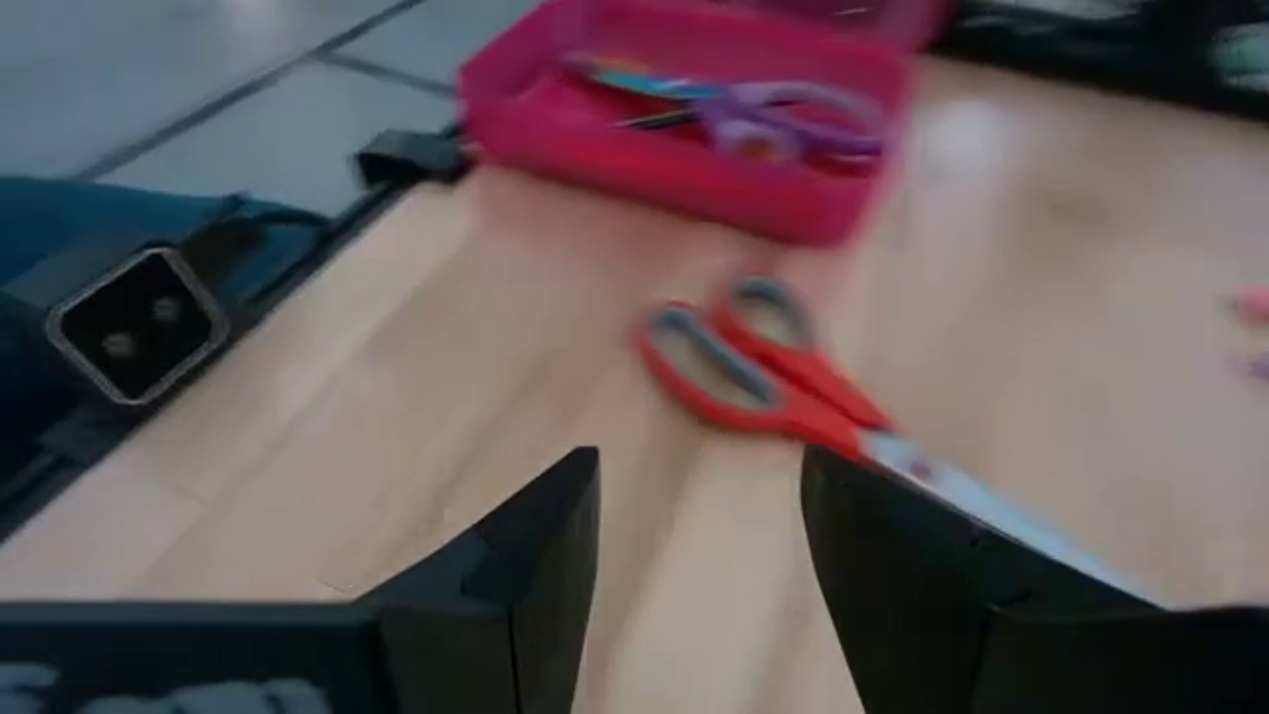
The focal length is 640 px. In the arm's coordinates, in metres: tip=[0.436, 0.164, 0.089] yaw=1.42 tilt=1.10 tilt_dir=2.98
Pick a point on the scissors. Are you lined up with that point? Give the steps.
Scissors: at (756, 129)
Spot straight below the gripper: (666, 658)
Offset right in the picture ≈ 0.049 m
Offset up in the picture ≈ 0.236 m
Picture right, in the arm's axes = (cos(yaw), sin(yaw)) = (cos(1.42), sin(1.42)) = (0.150, 0.989)
Picture up, in the arm's axes = (-sin(yaw), cos(yaw)) = (-0.989, 0.150)
Move = offset right * picture right + offset up * picture up = 0.049 * (0.150, 0.989) + 0.236 * (-0.989, 0.150) = (-0.226, 0.084) m
Goal = tip + move = (0.436, 0.164) + (-0.226, 0.084) = (0.210, 0.248) m
Length of the move = sqrt((-0.226)^2 + 0.084^2) = 0.241 m
Lined up (within 0.02 m)? 0.241 >= 0.02, so no
